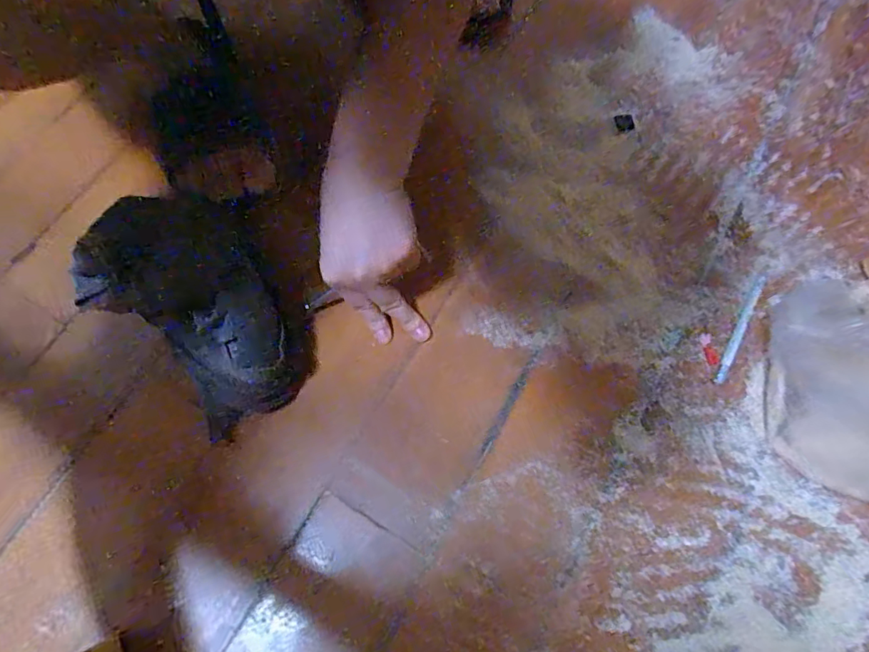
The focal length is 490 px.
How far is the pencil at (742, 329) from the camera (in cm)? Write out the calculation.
Edges: (761, 275), (718, 384)
Physical span across the line of sight ≈ 9.5 cm
Apparent span = sqrt((761 - 718)^2 + (384 - 275)^2) = 117 px
Depth = focal length * physical span / apparent span = 490 * 9.5 / 117 = 39.8 cm
